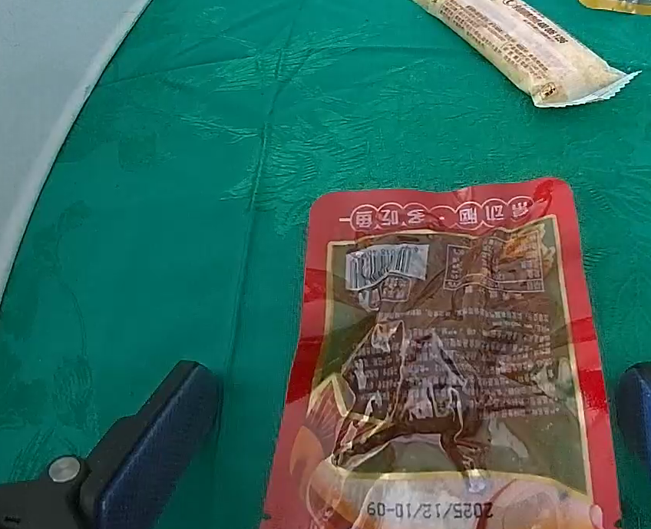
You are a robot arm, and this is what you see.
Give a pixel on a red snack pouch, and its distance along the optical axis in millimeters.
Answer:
(446, 395), 96 mm
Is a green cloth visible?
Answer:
yep
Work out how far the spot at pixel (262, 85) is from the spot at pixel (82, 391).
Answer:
127 mm
